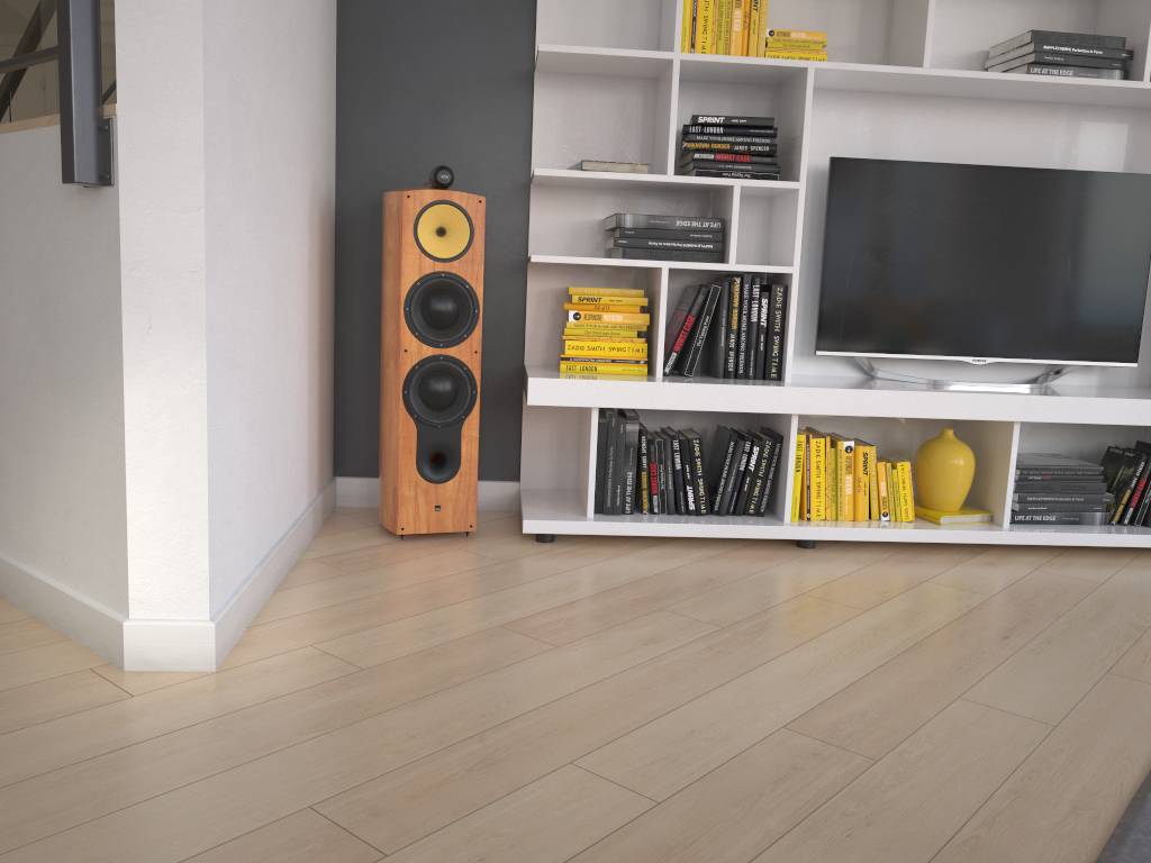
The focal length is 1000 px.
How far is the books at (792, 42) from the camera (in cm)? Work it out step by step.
Opposite edges: (765, 42), (826, 45)
True span ≈ 18.7 cm
Span in pixels = √((826 - 765)² + (45 - 42)²) = 61 px
Depth = focal length × true span / span in pixels = 1000 × 18.7 / 61 = 306.6 cm
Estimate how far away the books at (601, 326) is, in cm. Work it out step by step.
Opposite edges: (564, 324), (647, 327)
True span ≈ 26.8 cm
Span in pixels = √((647 - 564)² + (327 - 324)²) = 83 px
Depth = focal length × true span / span in pixels = 1000 × 26.8 / 83 = 322.9 cm
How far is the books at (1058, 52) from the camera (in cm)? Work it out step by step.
Opposite edges: (989, 49), (1132, 58)
True span ≈ 45.2 cm
Span in pixels = √((1132 - 989)² + (58 - 49)²) = 143 px
Depth = focal length × true span / span in pixels = 1000 × 45.2 / 143 = 316.1 cm
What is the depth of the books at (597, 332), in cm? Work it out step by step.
Opposite edges: (563, 331), (639, 334)
True span ≈ 24.0 cm
Span in pixels = √((639 - 563)² + (334 - 331)²) = 76 px
Depth = focal length × true span / span in pixels = 1000 × 24.0 / 76 = 315.8 cm
